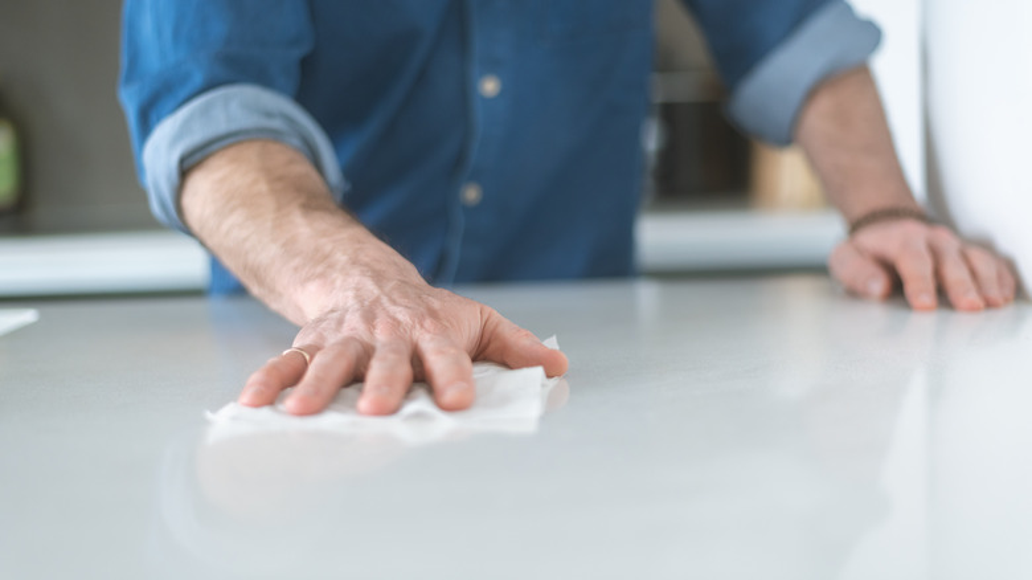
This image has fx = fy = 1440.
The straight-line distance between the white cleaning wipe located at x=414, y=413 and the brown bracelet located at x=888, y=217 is 55.1 centimeters.
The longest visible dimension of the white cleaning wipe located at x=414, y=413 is 18.1 centimeters.
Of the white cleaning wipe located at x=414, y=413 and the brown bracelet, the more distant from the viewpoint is the brown bracelet.
